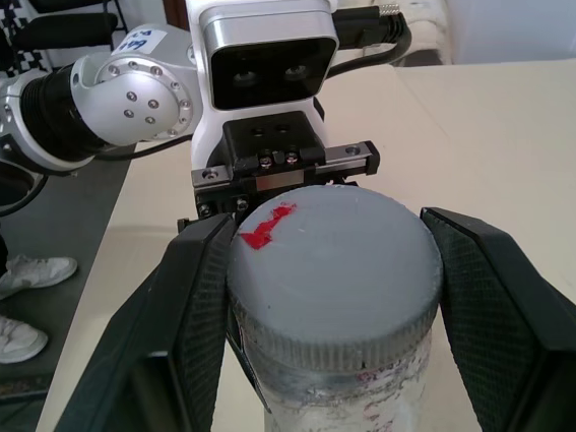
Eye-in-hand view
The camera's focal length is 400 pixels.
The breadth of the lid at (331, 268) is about 4.5 cm.
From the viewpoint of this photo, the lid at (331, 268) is 8.5 cm away.
